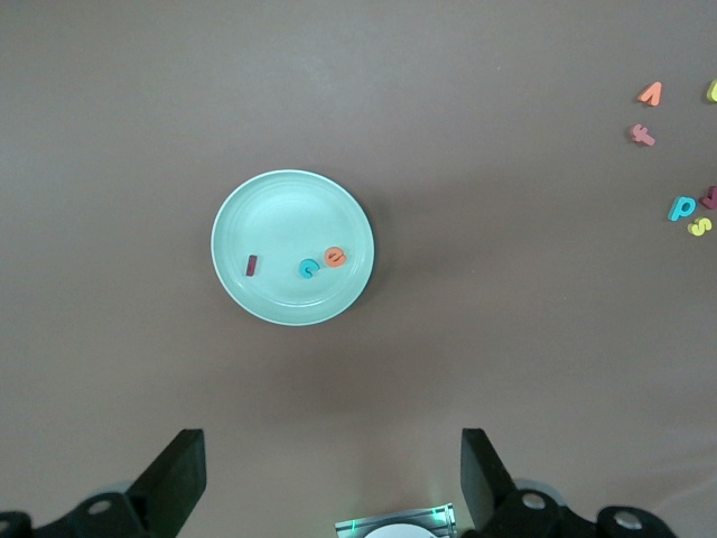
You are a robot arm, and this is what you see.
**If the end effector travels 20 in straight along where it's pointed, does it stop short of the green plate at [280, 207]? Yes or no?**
No.

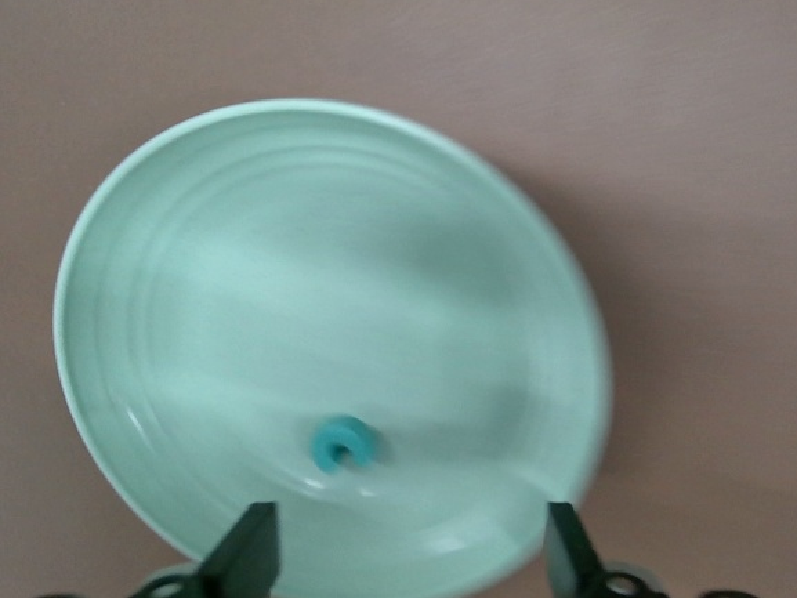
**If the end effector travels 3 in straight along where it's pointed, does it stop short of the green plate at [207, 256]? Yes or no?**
No.

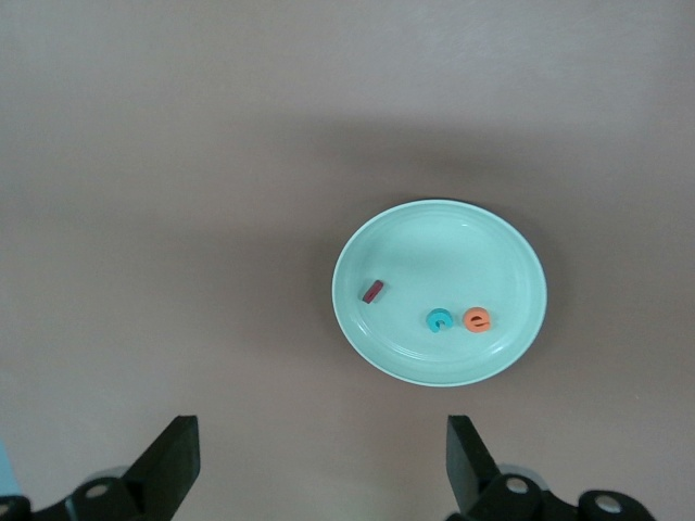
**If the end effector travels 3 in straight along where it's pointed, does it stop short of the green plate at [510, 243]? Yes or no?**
Yes.

